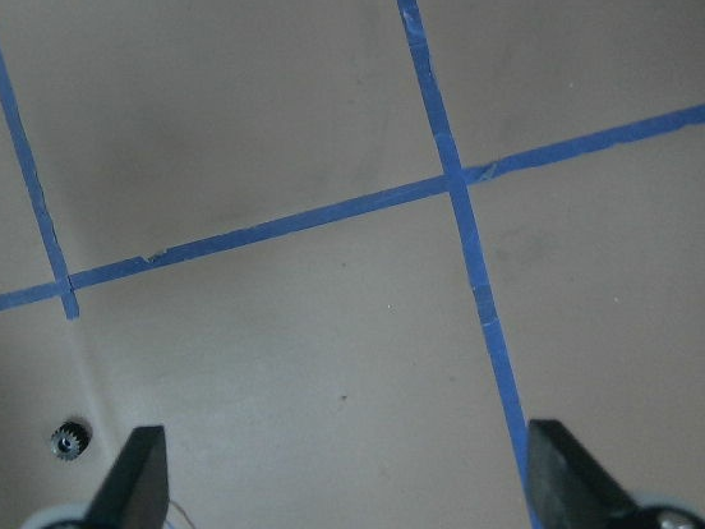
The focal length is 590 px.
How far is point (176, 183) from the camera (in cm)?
35.4
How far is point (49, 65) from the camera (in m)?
0.356
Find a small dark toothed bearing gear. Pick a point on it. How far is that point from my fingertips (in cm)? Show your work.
Where the fingertips would meet: pixel (342, 436), depth ≈ 16.0 cm
Small dark toothed bearing gear: pixel (70, 438), depth ≈ 38.1 cm
Ahead = object depth - fingertip depth = 38.1 - 16.0 = 22.1 cm
Right of the fingertips ≈ -15.8 cm
Down from the fingertips ≈ 8.2 cm
Distance = √(ahead² + right² + down²) = √(22.1² + (-15.8)² + 8.2²) = 28.4 cm
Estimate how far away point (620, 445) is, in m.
0.338
